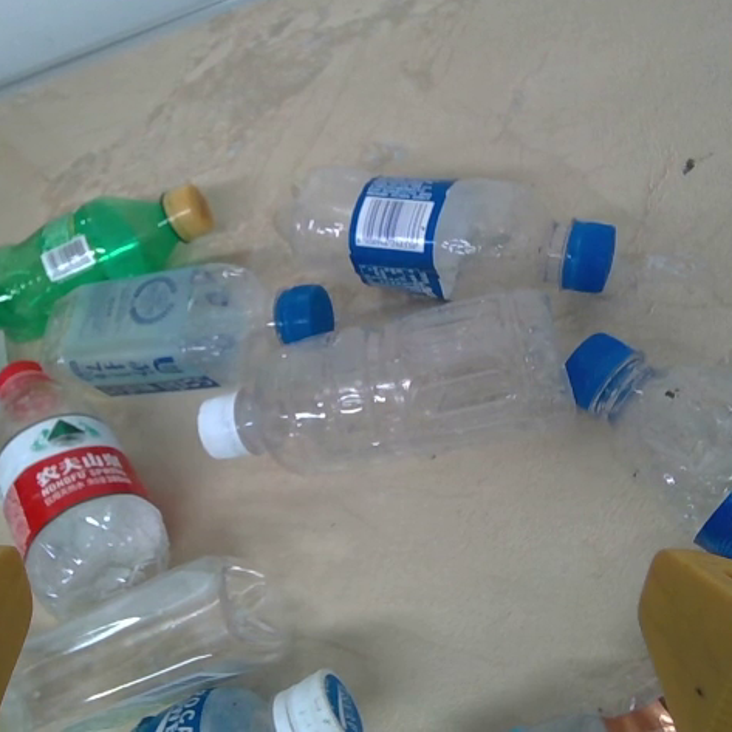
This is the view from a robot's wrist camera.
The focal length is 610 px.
Suppose the image is rotated so its left edge becomes the top edge. Would the blue-labelled bottle at (729, 446) be above or below the green bottle at (118, 237)?
=> below
In a per-half count of items, which half's total, left or right, does the yellow cap at (186, 206) add to?
=> left
If I want to set a napkin beside the blue-labelled bottle at (729, 446) on the side away from the green bottle at (118, 237), which side of the blue-labelled bottle at (729, 446) is that in the image, left or right?
=> right
If this image loads line by line from the bottom up, which of the yellow cap at (186, 206) or the blue-labelled bottle at (729, 446) appears on screen first?
=> the blue-labelled bottle
